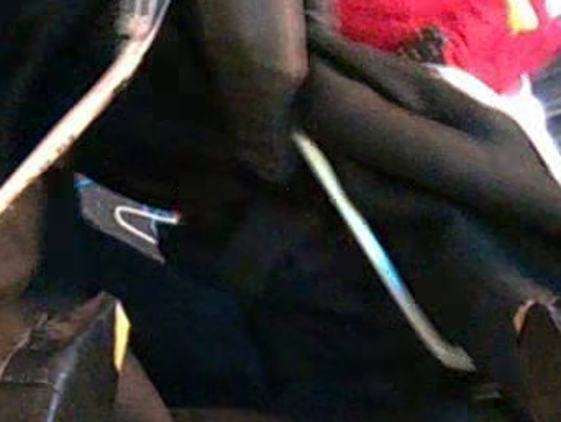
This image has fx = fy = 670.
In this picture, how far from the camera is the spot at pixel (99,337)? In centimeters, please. around 9.4 centimeters
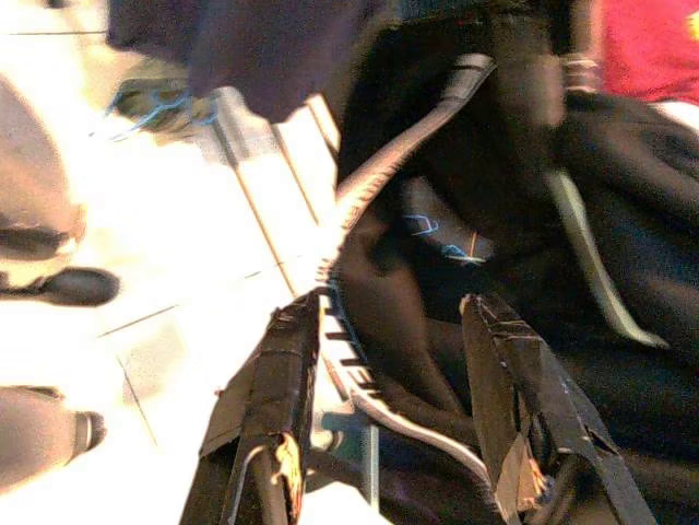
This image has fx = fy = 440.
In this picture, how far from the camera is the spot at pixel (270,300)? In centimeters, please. around 80.2 centimeters
